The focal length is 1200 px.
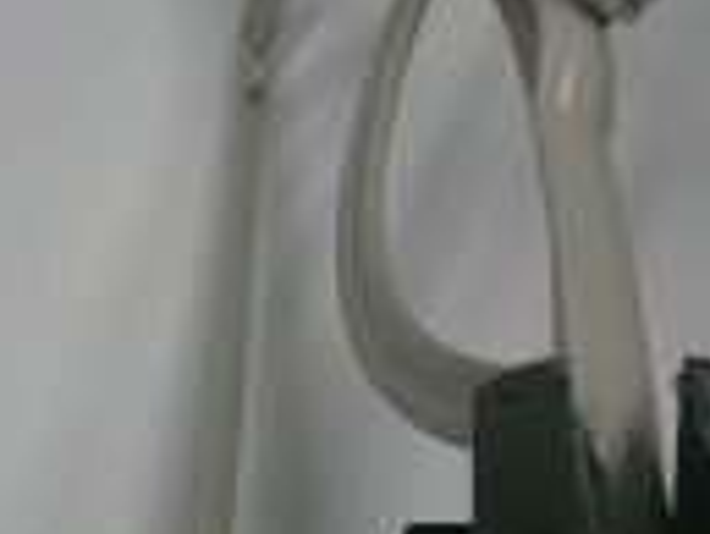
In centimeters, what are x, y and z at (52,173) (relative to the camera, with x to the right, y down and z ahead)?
(-7.2, -2.2, 30.7)

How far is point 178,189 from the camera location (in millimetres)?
299

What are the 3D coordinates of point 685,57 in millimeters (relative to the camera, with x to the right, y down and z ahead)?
(90, -57, 323)

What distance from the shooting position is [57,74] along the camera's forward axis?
332 millimetres

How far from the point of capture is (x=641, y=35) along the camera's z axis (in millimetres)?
330

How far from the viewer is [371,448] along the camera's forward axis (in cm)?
24.5

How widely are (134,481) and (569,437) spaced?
6.68 inches

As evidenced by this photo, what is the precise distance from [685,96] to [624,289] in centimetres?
22.3

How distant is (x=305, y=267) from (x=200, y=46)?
0.09m

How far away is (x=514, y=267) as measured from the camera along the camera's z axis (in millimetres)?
275

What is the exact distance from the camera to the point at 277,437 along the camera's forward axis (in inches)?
9.74

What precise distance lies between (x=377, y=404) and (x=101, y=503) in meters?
0.06

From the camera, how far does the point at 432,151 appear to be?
30.4 centimetres

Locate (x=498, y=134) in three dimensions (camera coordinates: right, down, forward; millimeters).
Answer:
(37, -33, 306)

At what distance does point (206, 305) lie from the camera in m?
0.27

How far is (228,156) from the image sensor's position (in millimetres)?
306
